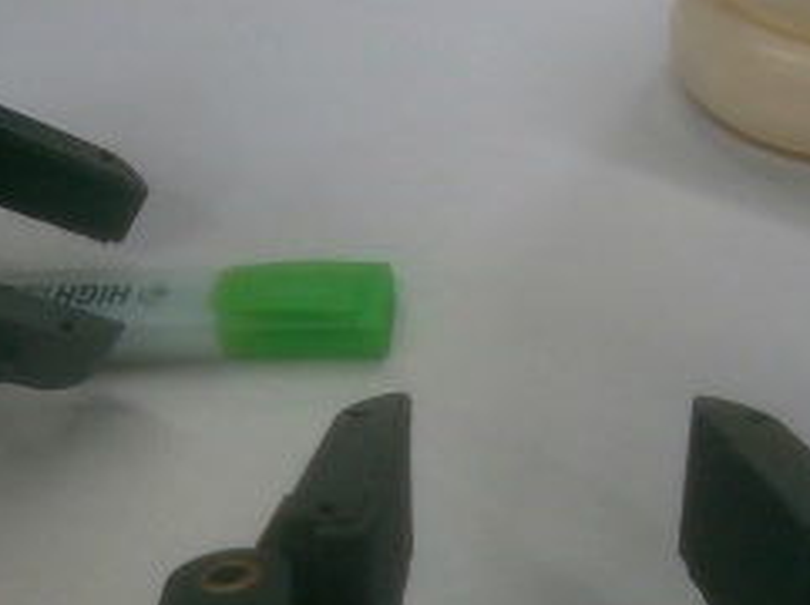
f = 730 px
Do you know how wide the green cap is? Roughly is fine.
23 millimetres.
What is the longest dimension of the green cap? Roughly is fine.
42 millimetres.
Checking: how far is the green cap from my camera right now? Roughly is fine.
171 millimetres.
